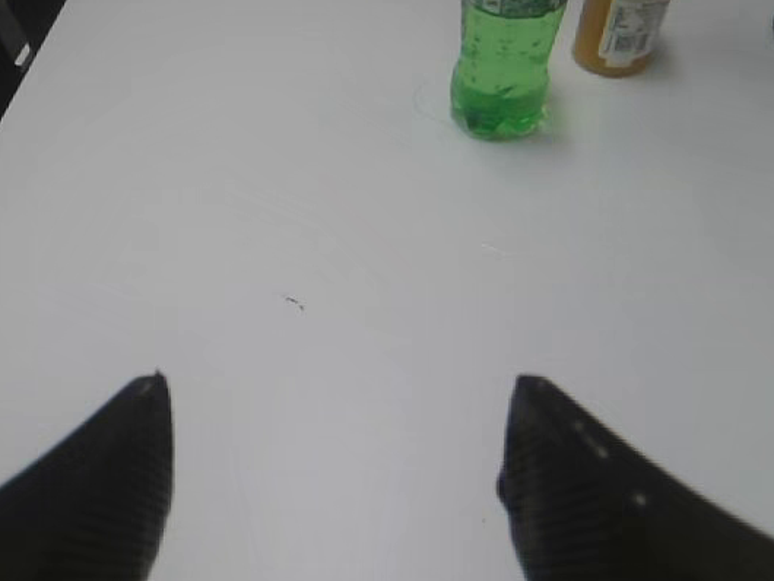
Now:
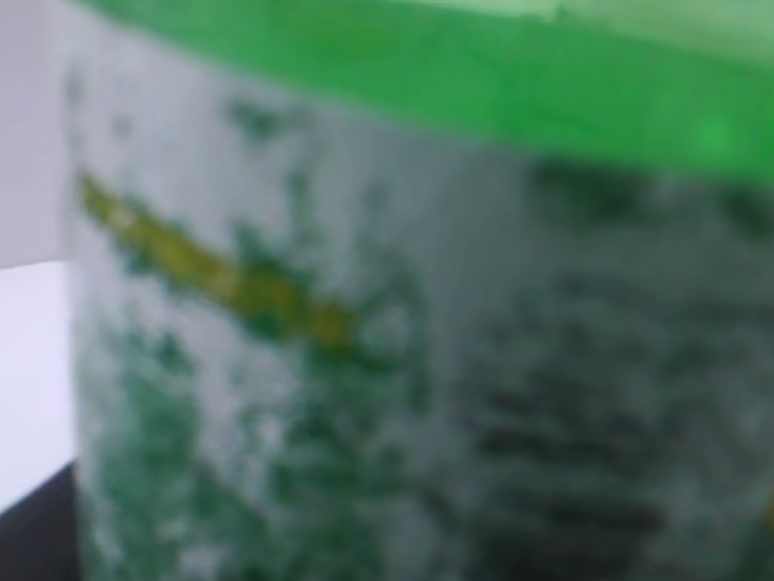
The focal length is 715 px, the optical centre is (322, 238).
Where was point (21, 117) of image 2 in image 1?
out of view
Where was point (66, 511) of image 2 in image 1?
on the gripper
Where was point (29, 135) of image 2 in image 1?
out of view
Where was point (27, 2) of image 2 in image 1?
out of view
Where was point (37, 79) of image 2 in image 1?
out of view
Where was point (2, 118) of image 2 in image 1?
out of view
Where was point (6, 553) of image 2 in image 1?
on the gripper
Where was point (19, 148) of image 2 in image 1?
out of view
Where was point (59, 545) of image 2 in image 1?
on the gripper
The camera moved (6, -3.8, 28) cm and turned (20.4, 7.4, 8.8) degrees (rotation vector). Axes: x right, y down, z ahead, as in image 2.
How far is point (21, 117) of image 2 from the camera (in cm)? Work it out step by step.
Match in image 1: out of view, so can't triangulate
Estimated depth ≈ 38.0 cm
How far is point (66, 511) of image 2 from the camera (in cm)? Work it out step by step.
Match in image 1: it moves with the camera, so can't triangulate
Estimated depth ≈ 7.8 cm
